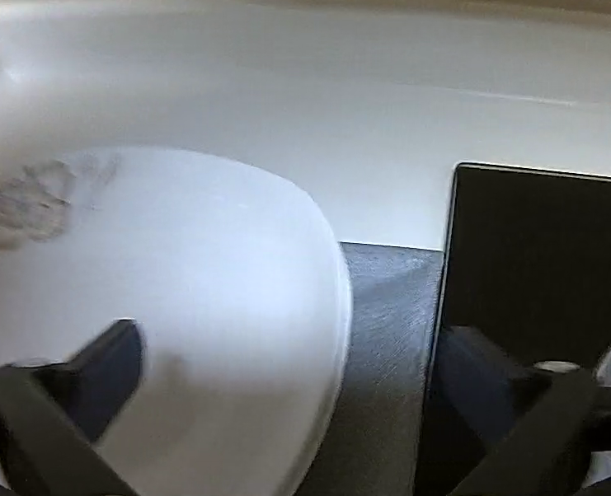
Operator: camera to the point at (259, 33) distance pls
[inches] Roughly is fine.
Robot: 15
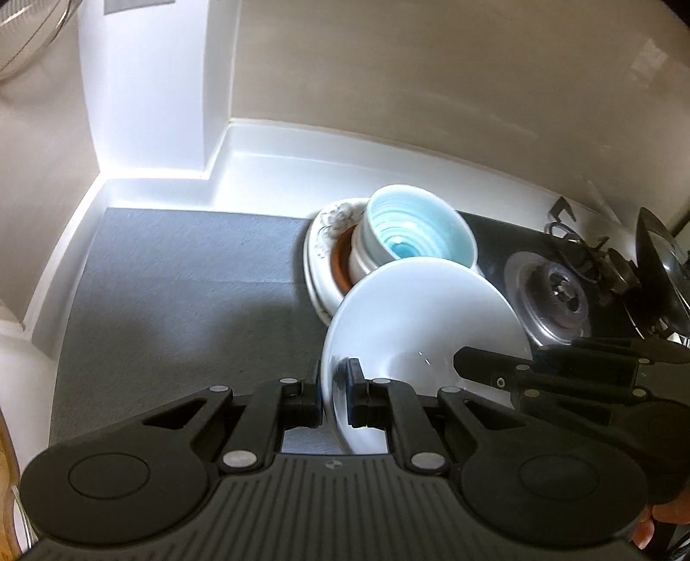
Operator: camera to the point at (318, 240) distance pls
[inches] Roughly is fine.
Robot: 14
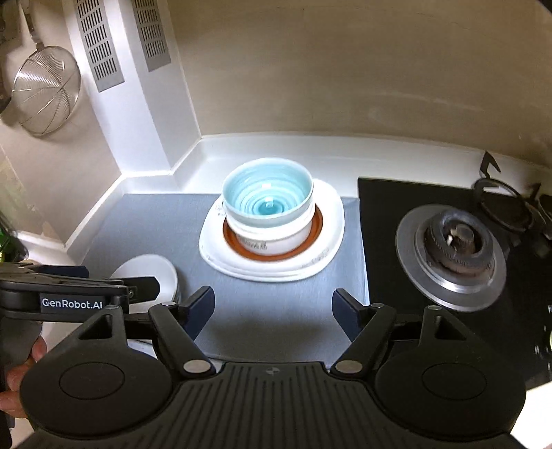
Operator: camera to the point at (401, 121) distance pls
[inches] Roughly is fine.
Robot: 18
